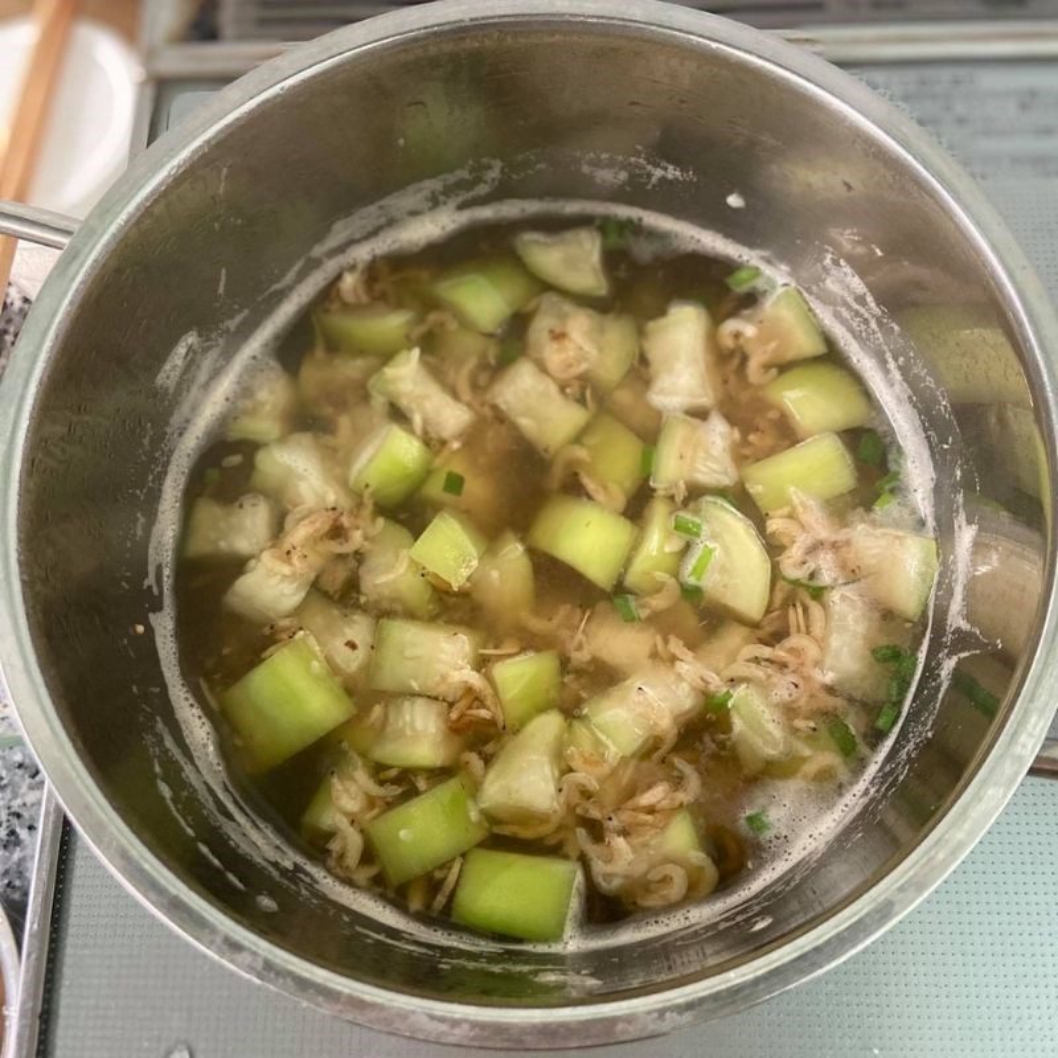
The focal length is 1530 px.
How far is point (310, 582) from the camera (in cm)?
35.9
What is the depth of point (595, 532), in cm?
36.0
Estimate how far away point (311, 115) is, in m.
0.340
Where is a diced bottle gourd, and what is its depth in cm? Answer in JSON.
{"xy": [284, 704], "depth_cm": 34.4}
